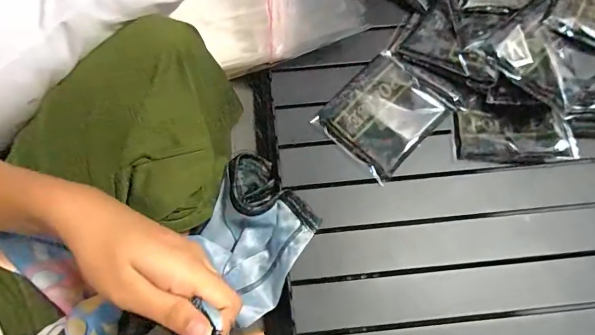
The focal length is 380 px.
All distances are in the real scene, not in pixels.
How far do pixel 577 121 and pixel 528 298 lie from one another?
23.1 centimetres

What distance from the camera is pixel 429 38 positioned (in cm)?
51.9

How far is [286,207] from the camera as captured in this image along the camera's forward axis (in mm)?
480

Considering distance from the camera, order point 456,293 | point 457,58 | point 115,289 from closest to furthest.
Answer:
point 115,289 → point 456,293 → point 457,58

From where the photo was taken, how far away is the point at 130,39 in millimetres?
390

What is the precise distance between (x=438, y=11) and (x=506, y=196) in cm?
26.4

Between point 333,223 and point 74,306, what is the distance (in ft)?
0.98

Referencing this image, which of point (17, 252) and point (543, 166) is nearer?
point (17, 252)

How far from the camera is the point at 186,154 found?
410 millimetres

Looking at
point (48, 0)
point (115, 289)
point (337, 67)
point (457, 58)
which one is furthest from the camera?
point (337, 67)

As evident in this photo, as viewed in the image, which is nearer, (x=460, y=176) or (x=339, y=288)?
(x=339, y=288)

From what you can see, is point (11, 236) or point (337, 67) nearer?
point (11, 236)

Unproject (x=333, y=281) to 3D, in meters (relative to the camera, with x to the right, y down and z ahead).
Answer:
(0.043, 0.136, 0.457)

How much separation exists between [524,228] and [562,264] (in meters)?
0.06

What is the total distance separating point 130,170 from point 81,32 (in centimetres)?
14.2

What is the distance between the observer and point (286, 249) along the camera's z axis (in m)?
0.47

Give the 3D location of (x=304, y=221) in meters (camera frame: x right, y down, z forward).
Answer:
(0.008, 0.066, 0.469)

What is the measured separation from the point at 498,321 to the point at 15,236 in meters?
0.53

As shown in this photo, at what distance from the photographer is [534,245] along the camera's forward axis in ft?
1.54

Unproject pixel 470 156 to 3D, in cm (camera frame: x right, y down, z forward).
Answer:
(22.5, -1.4, 50.0)

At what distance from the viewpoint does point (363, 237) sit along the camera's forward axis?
46.9 centimetres

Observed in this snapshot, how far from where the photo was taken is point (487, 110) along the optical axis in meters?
0.52

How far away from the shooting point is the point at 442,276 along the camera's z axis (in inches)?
17.96
